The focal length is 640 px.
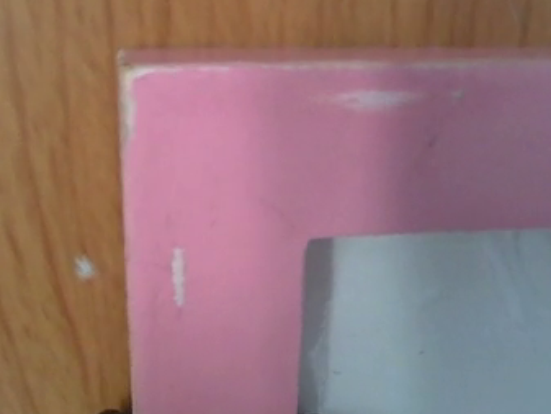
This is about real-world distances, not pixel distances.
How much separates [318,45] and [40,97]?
0.122 ft

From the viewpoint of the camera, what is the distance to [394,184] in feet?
0.251

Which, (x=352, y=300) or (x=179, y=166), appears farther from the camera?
(x=352, y=300)

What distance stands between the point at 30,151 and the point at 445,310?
6.3cm

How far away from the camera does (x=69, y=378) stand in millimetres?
92

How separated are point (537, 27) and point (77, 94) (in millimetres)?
64

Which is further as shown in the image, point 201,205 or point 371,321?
point 371,321

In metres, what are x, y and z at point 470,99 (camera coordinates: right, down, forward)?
(0.022, -0.012, 0.076)

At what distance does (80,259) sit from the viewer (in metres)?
0.088

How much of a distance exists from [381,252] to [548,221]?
21 millimetres

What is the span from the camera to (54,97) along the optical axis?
80 millimetres

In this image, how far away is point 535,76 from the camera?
0.253ft

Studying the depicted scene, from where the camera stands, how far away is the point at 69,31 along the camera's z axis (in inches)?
3.10

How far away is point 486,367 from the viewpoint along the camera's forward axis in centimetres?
10.1

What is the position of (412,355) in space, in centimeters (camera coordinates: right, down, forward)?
(2.0, 2.2, 9.7)

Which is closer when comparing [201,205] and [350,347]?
[201,205]

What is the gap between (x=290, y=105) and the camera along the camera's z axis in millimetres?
72

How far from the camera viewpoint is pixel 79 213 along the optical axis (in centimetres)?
8.6

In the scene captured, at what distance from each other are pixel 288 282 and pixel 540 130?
0.034m

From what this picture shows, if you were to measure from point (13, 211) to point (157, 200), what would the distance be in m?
0.026

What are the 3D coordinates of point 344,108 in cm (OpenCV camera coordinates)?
(0.7, -1.1, 7.3)
